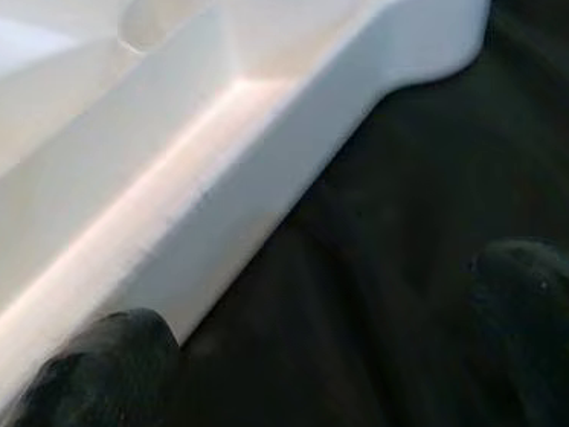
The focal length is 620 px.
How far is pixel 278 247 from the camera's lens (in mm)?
166

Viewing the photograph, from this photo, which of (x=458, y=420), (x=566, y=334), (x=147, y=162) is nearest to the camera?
(x=566, y=334)

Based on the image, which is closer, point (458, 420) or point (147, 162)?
point (458, 420)

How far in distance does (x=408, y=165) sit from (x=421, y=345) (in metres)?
0.062

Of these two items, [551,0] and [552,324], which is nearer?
[552,324]

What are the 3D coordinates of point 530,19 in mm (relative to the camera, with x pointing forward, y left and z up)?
(231, -90, 72)

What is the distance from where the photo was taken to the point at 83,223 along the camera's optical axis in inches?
6.28

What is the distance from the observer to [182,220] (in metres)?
0.127

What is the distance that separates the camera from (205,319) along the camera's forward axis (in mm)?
151

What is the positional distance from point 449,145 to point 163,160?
0.276 ft

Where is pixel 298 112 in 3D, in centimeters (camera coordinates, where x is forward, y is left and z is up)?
(15.2, -0.3, 2.5)

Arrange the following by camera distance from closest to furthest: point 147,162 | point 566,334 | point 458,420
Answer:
point 566,334 → point 458,420 → point 147,162

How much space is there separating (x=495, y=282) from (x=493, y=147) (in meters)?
0.095

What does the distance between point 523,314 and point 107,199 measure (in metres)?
0.115

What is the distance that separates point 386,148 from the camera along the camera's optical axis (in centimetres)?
18.7

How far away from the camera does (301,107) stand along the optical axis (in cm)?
15.2

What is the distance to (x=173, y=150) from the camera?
0.602ft

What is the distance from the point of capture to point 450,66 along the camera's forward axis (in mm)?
204

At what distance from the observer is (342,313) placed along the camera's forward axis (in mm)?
149

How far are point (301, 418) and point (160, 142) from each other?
3.58 inches

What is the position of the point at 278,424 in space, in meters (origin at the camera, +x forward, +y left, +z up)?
(0.131, 0.001, -0.045)

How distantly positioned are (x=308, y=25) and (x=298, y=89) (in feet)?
0.137

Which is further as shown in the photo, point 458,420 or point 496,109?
point 496,109
